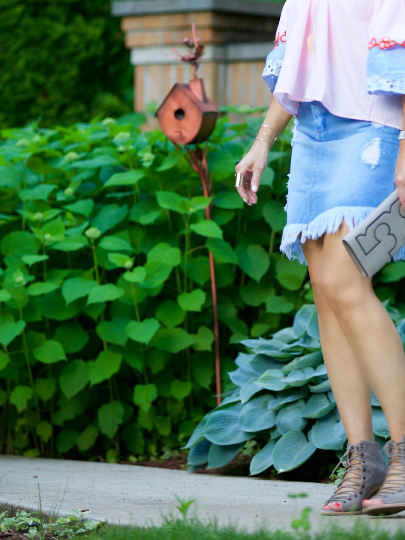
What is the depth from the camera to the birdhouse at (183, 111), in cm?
719.5
